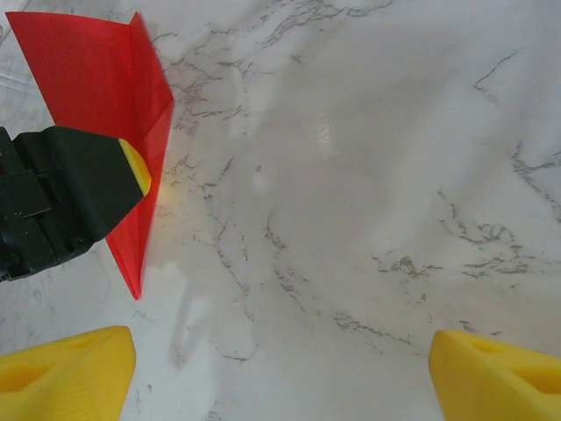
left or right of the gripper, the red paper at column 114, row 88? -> left
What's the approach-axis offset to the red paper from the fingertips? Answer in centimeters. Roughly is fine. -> roughly 18 centimetres
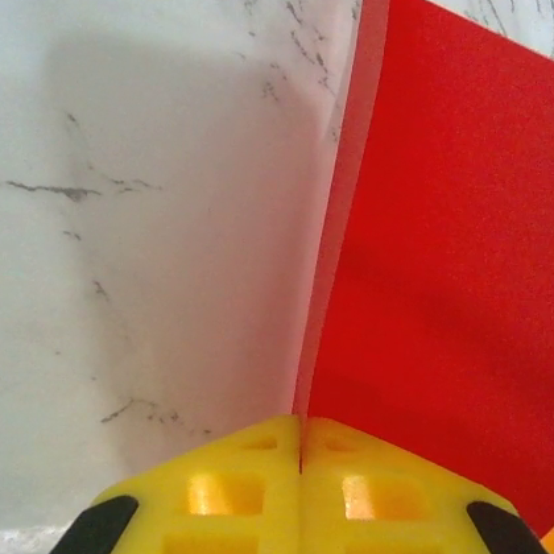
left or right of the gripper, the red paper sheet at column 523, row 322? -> right
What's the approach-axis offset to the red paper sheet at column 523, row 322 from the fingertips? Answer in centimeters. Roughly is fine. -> roughly 2 centimetres
